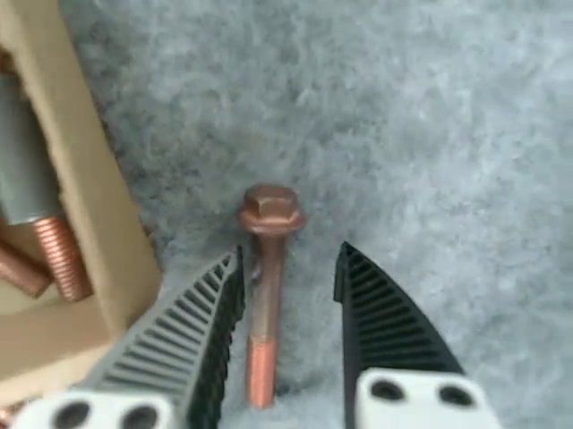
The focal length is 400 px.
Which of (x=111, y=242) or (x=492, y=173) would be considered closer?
(x=111, y=242)

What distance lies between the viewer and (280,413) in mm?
133

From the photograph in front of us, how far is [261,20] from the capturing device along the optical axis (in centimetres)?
10.6

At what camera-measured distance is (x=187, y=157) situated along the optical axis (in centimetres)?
11.2

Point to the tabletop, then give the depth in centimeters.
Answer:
(429, 107), 11.2 centimeters

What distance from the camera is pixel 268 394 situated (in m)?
0.128

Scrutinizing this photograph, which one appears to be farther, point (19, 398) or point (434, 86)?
point (434, 86)

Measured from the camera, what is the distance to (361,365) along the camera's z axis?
8.4 cm

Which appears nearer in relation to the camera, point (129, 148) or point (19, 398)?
point (19, 398)

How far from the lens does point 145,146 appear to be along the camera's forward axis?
11.0 cm

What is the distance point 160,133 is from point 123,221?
0.096 ft

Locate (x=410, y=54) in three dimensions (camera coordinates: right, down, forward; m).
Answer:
(0.033, -0.043, 0.109)

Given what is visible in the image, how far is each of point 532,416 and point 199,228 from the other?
0.131m

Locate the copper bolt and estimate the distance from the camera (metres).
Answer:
(268, 215), 0.108 metres

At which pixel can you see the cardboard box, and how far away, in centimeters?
(89,197), 7.9 centimeters

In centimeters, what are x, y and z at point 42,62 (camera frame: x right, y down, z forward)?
(-4.4, -2.8, 7.3)

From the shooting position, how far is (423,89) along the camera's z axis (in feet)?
0.364

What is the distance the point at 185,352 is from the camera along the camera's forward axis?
87mm

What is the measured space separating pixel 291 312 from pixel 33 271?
72 millimetres

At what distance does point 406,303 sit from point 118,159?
85mm
